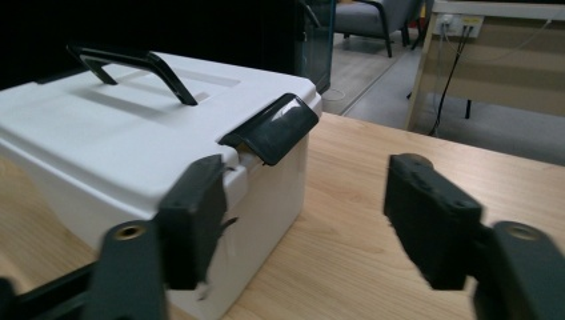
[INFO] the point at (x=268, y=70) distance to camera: 151.1 centimeters.
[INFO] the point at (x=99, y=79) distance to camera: 25.7 centimeters.
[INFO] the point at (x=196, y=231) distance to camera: 6.9 centimeters.
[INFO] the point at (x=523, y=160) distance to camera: 38.9 centimeters.
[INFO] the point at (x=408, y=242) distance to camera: 8.5 centimeters.
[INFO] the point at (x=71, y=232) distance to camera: 30.1 centimeters.
